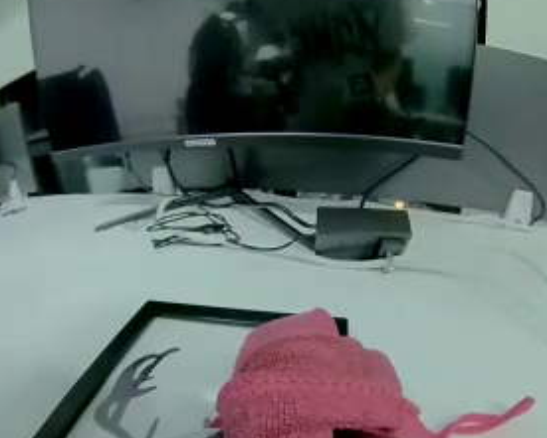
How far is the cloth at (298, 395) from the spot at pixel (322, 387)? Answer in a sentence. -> From the cloth at (298, 395) to the spot at pixel (322, 387) it is 8 mm.
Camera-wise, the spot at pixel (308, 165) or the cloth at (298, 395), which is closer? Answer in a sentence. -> The nearer to the camera, of the spot at pixel (308, 165) and the cloth at (298, 395), is the cloth at (298, 395).
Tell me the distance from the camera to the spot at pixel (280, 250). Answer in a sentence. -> Judging by eye, the spot at pixel (280, 250) is 313 mm from the camera.
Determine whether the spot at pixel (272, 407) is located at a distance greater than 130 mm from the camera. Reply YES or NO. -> NO
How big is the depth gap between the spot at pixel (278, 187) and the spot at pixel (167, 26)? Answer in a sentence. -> In this image, the spot at pixel (278, 187) is behind the spot at pixel (167, 26) by roughly 158 mm.
